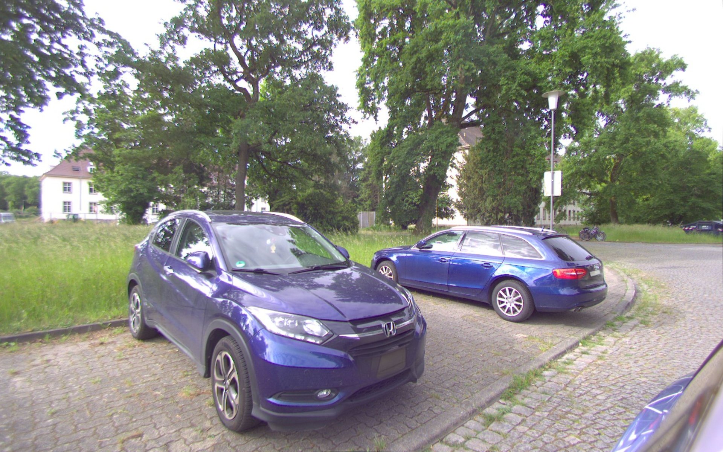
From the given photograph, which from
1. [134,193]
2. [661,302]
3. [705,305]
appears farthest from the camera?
[134,193]

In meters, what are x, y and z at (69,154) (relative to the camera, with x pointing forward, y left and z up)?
(40.99, 31.51, 7.04)

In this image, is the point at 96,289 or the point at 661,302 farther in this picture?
the point at 661,302

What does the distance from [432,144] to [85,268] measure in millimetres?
18178

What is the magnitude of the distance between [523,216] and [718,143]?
126ft

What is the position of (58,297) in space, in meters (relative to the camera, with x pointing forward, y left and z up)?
(5.23, 4.18, -1.01)

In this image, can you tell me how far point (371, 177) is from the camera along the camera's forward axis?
3031cm

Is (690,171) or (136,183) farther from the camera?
(690,171)

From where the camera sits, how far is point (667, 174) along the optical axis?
173 ft

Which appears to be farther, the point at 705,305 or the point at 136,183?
the point at 136,183

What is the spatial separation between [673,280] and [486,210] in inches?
1261

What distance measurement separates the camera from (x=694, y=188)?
54452 mm

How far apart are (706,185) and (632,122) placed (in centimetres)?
2052

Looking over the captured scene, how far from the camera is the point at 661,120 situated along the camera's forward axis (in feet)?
147

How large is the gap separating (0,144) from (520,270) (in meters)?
27.9

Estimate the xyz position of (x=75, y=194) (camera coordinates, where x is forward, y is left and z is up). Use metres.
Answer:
(76.35, 57.44, 5.44)

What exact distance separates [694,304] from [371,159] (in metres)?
24.5

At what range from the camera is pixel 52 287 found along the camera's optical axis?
534 cm

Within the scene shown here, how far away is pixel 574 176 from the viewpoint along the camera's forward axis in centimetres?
4961

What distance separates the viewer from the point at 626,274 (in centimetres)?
1053

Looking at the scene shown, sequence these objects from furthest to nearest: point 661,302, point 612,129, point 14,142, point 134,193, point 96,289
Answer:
1. point 612,129
2. point 134,193
3. point 14,142
4. point 661,302
5. point 96,289

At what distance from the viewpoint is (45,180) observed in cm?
7332

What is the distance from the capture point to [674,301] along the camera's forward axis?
7405 mm
